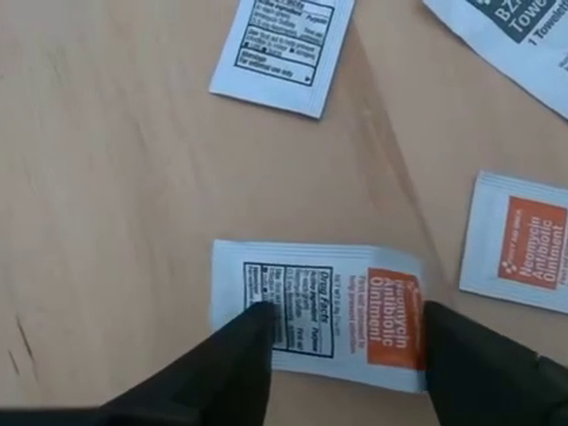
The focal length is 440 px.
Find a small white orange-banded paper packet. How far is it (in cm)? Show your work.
Location: (332, 315)
Edges: (316, 375), (321, 245)
Apparent size = sqrt((321 - 316)^2 + (375 - 245)^2) = 130 px
Real size ≈ 3.2 cm
Depth = focal length * real size / apparent size = 440 * 3.2 / 130 = 10.8 cm
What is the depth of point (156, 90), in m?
0.119
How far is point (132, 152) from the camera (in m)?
0.117
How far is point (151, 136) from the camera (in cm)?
11.7
